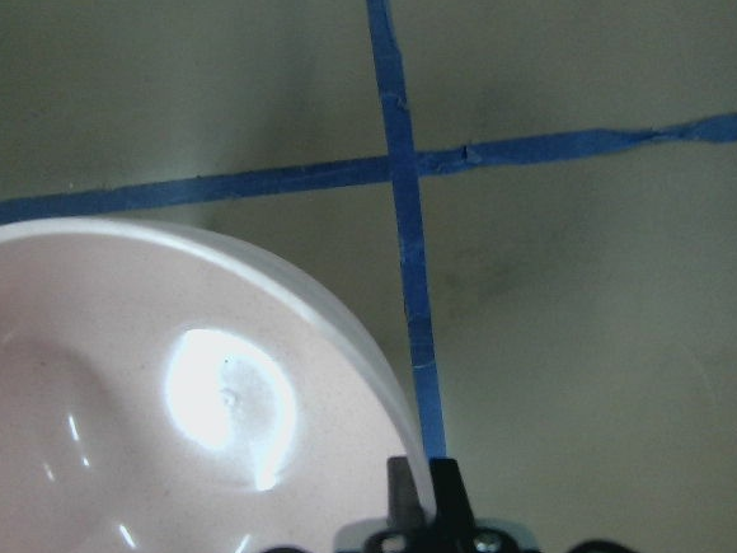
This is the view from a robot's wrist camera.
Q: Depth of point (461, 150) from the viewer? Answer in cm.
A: 21.4 centimeters
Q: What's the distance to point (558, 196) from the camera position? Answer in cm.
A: 21.4 centimeters
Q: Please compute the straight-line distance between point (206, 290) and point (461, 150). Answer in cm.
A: 10.3 centimeters
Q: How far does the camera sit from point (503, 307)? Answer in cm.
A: 23.0 centimeters
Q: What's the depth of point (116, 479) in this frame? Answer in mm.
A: 199 millimeters
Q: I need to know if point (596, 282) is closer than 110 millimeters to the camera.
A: no
